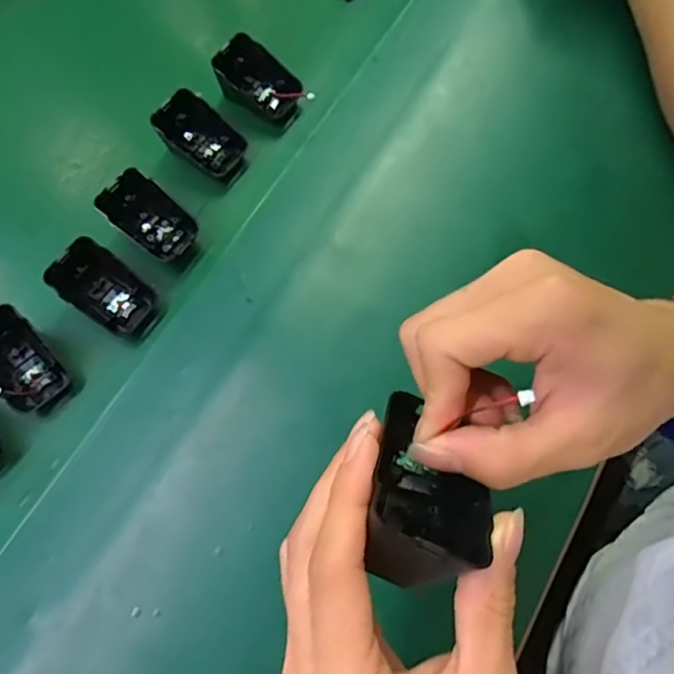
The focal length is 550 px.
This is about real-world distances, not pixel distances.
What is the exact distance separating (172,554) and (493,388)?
0.232 m

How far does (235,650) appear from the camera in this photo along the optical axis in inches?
12.49

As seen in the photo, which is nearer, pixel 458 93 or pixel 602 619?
pixel 602 619

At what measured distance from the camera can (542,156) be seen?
434 millimetres

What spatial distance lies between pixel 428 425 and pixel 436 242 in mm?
231

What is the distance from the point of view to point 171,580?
0.335 metres

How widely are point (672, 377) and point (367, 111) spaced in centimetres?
32.7

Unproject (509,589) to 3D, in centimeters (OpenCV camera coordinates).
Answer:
(5.7, 8.3, 18.4)

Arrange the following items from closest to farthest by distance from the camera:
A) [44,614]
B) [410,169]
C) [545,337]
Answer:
[545,337]
[44,614]
[410,169]

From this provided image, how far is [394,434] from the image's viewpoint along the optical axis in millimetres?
221

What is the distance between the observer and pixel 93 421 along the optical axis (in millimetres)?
371

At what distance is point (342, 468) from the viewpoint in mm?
189

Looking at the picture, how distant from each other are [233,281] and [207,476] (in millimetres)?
139

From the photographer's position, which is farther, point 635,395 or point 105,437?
point 105,437

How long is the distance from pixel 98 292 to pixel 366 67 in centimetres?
28.1

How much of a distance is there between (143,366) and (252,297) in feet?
0.296

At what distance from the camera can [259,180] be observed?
0.447m

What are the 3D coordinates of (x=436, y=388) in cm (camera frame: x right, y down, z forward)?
(3.6, 1.9, 19.9)

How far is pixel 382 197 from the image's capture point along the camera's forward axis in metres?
0.420

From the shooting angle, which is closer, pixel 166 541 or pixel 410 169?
pixel 166 541

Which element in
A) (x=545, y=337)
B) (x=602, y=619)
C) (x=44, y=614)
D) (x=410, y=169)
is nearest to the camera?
(x=545, y=337)

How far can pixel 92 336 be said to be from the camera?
0.408m

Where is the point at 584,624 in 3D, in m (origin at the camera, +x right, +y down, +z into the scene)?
(0.169, 0.196, 0.381)
